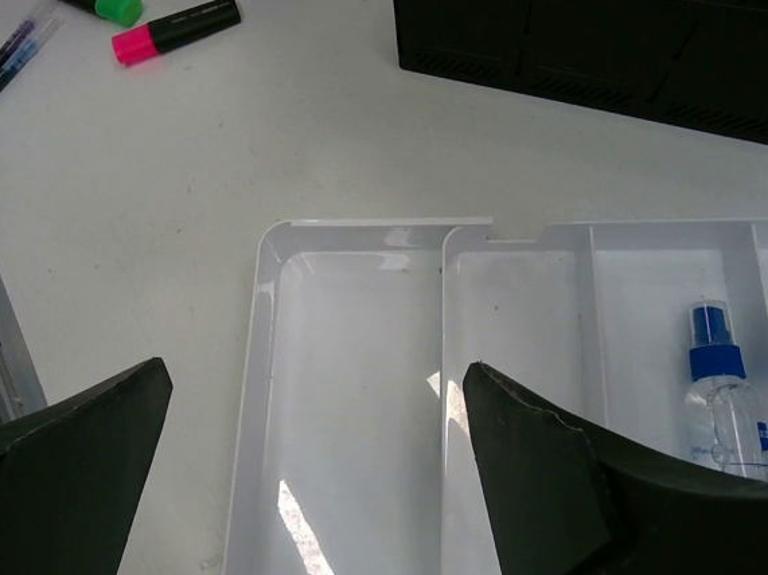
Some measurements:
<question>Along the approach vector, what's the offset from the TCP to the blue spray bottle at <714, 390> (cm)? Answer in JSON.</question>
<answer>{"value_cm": 5.5}</answer>
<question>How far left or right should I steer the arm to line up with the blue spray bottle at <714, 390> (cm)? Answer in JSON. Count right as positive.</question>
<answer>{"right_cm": 19.4}</answer>
